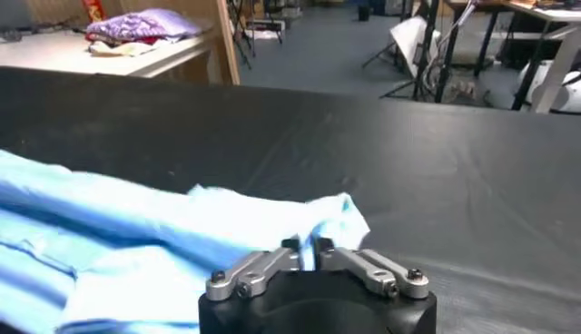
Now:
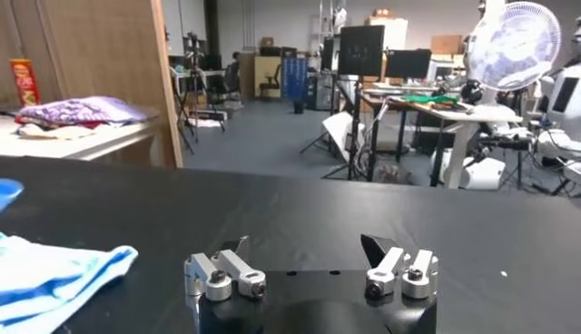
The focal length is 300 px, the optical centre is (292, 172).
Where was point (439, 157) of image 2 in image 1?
[532, 72]
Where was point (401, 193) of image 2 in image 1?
[473, 117]
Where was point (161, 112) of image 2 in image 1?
[214, 23]
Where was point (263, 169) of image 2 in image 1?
[322, 85]
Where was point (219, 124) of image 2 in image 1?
[276, 36]
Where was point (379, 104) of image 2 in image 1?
[463, 5]
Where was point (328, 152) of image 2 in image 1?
[393, 66]
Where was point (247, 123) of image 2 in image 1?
[306, 34]
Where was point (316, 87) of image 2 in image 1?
out of view
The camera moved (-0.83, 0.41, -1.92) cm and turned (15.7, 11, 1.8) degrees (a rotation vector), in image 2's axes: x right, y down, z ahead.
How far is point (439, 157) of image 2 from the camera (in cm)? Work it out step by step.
Match in image 1: (532, 72)
Lens distortion: small
With the camera's turn undone = (532, 72) rotated by (-15.7, -11, -1.8) degrees = (439, 159)
Parallax in y = 159 - 157 = 2 px, too small to triangulate
Estimated depth ≈ 216.3 cm
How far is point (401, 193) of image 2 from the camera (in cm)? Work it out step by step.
Match in image 1: (473, 117)
Lens distortion: small
With the camera's turn undone = (473, 117) rotated by (-15.7, -11, -1.8) degrees = (399, 197)
Parallax in y = 197 - 193 = 4 px, too small to triangulate
Estimated depth ≈ 53.8 cm
